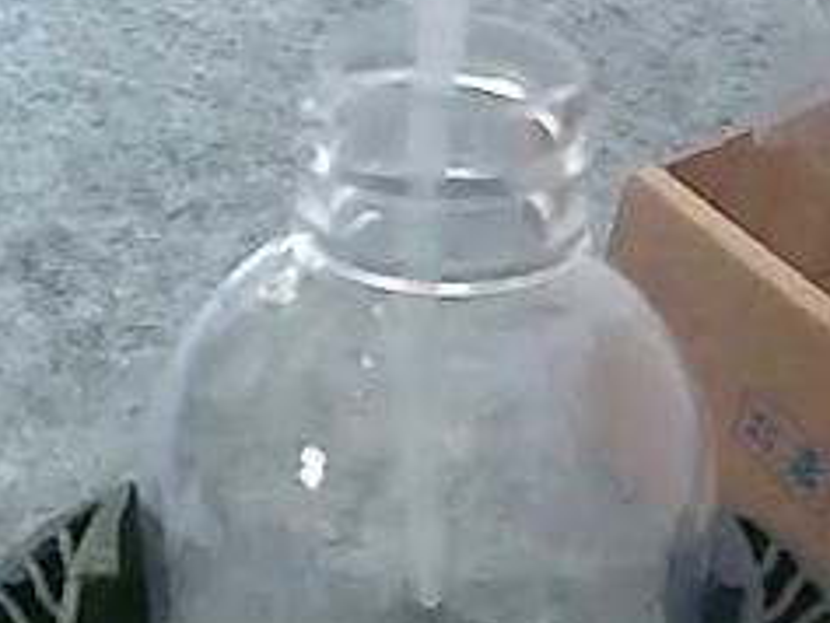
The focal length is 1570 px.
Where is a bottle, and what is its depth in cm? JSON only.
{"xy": [429, 467], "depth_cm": 11.1}
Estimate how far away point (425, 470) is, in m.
0.11
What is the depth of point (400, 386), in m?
0.11
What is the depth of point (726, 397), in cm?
25.0
